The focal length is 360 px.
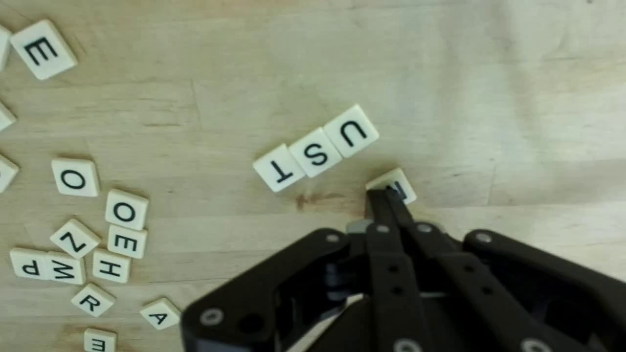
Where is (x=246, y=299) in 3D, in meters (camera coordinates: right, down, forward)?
(-0.018, 0.031, 0.091)

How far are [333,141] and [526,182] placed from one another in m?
0.095

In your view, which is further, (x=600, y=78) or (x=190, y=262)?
(x=190, y=262)

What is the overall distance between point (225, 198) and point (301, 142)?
0.167 feet

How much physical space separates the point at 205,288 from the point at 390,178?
0.126 meters

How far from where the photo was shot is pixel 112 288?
212 mm

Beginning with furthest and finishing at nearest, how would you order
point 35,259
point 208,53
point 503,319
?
1. point 35,259
2. point 208,53
3. point 503,319

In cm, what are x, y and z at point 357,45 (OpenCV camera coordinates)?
(1.7, -5.3, 14.4)

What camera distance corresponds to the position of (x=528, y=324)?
7.4cm

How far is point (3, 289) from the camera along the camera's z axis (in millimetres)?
215

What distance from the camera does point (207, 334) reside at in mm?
80

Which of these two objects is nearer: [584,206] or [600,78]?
[600,78]

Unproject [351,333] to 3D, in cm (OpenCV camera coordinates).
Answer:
(0.8, 3.6, 8.3)

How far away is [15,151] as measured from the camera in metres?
0.171

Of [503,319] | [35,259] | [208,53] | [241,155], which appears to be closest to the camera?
[503,319]

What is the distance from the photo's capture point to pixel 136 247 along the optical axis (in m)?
0.191

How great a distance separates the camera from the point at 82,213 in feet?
0.614

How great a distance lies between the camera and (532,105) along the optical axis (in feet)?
0.505

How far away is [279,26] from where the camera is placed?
14.2 cm

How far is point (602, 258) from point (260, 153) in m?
0.189

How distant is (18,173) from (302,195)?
0.459 feet

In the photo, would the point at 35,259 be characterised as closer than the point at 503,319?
No

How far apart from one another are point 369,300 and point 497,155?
0.109 metres
